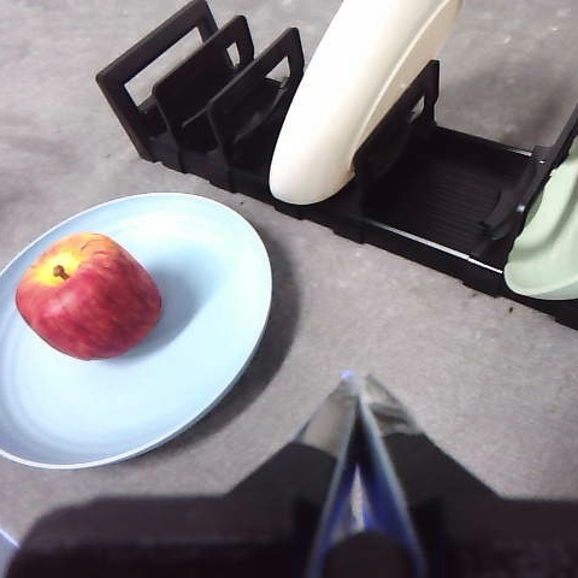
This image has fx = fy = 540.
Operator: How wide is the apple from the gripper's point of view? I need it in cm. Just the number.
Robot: 7.3
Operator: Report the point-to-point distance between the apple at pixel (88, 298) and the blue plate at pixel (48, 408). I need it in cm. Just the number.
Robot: 8.3
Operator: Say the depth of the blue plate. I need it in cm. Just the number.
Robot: 32.9
